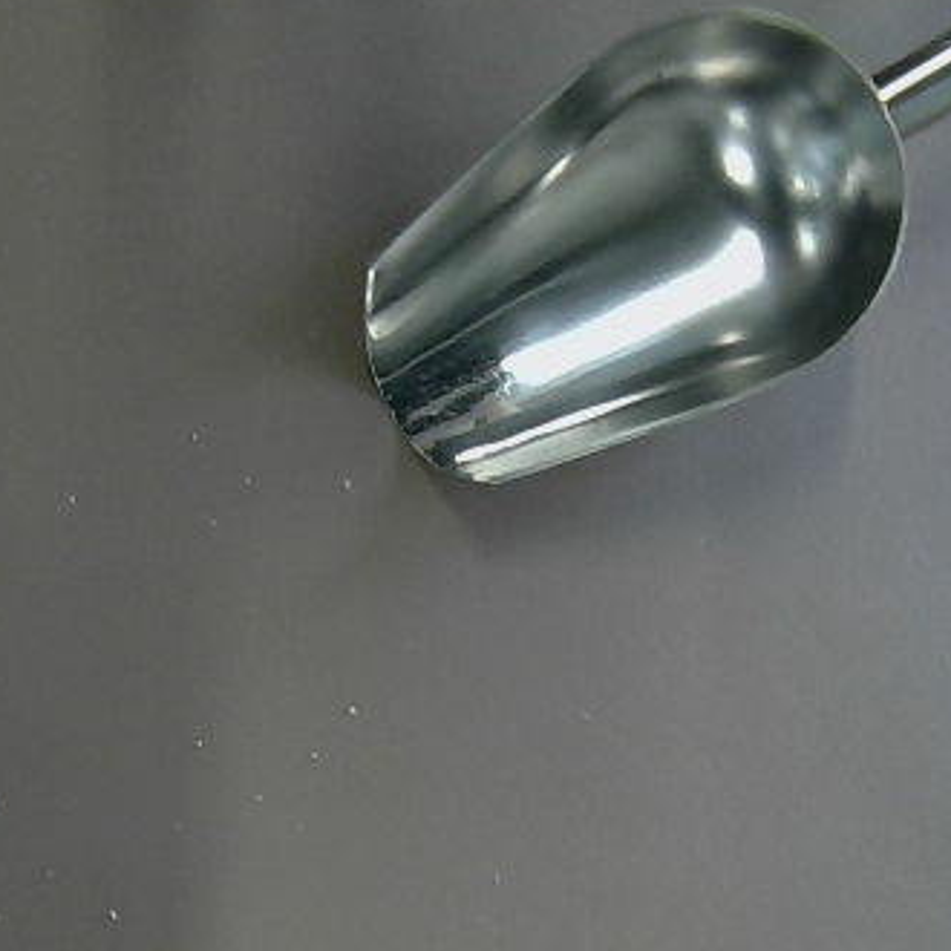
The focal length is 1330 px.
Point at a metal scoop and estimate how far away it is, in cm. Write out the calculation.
Location: (684, 223)
Opposite edges: (659, 26), (875, 292)
Apparent size = √((875 − 659)² + (292 − 26)²) = 343 px
Actual size ≈ 8.9 cm
Distance from the camera = focal length × actual size ÷ apparent size = 1330 × 8.9 ÷ 343 = 34.5 cm
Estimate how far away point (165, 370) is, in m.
0.373
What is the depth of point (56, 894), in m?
0.365
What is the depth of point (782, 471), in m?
0.386
